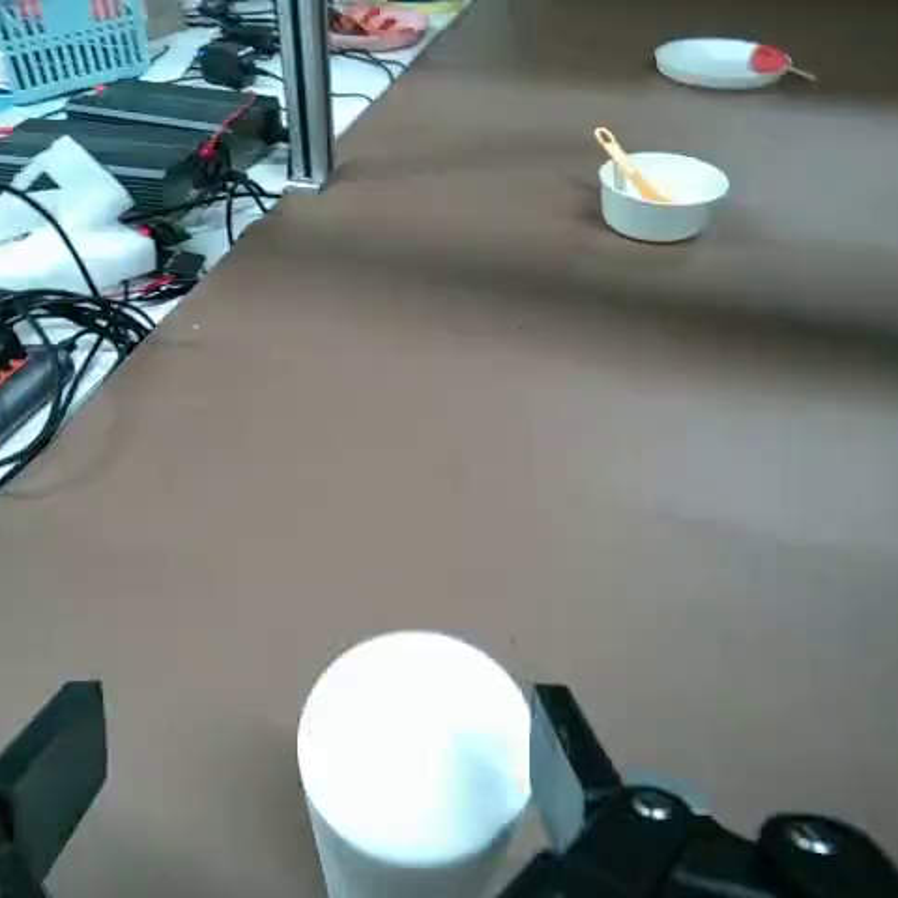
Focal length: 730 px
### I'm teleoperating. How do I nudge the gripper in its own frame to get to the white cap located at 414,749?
right by 0.8 inches / down by 0.8 inches / forward by 0.6 inches

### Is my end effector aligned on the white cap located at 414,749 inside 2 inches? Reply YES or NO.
YES

